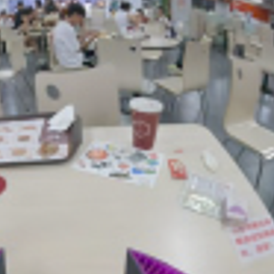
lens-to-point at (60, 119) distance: 78.9 cm
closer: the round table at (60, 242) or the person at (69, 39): the round table
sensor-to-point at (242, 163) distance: 211.1 cm
